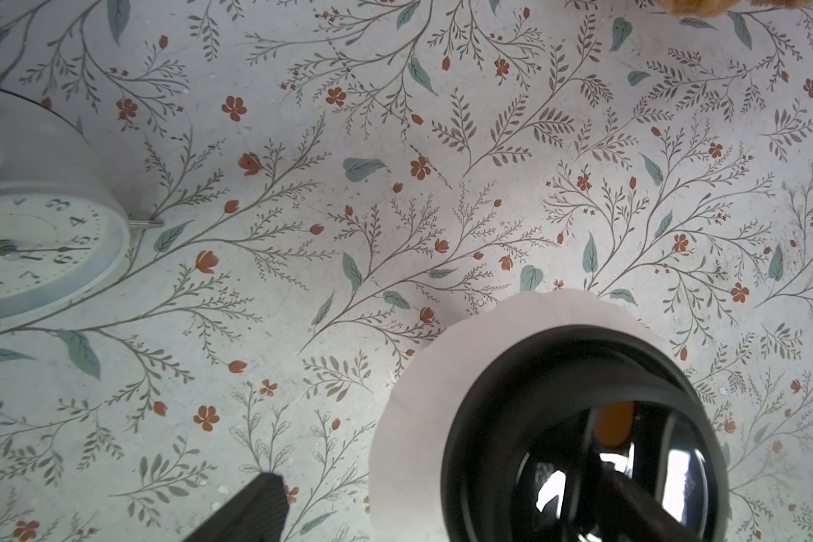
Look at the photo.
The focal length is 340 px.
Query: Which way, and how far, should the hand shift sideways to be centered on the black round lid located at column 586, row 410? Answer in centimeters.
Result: 3.5 centimeters to the right.
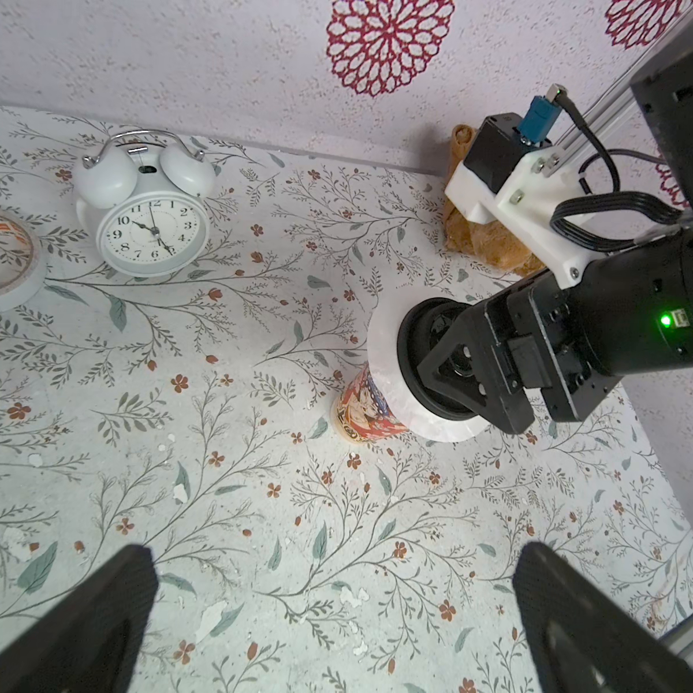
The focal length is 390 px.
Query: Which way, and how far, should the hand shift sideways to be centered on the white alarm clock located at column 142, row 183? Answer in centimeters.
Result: 16.5 centimeters to the left.
